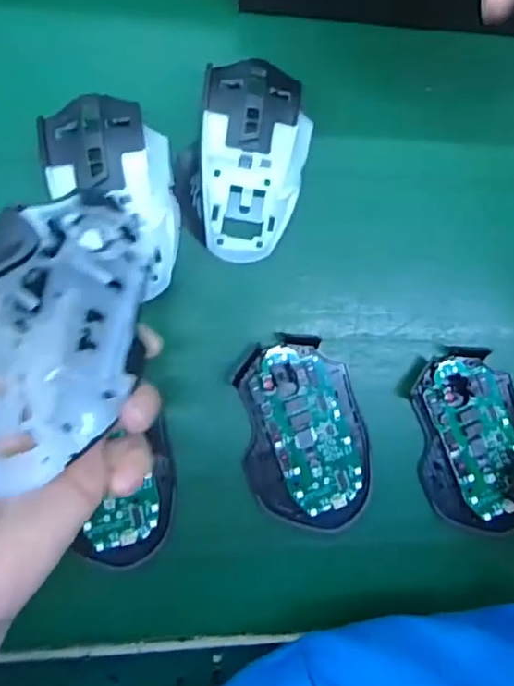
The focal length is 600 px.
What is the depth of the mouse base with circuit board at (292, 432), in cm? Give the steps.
Edges: (288, 333), (316, 530)
True span ~ 11.9 cm
Apparent span = sqrt((316 - 288)**2 + (530 - 333)**2) = 199 px
Distance from the camera = focal length * true span / apparent span = 600 * 11.9 / 199 = 35.9 cm
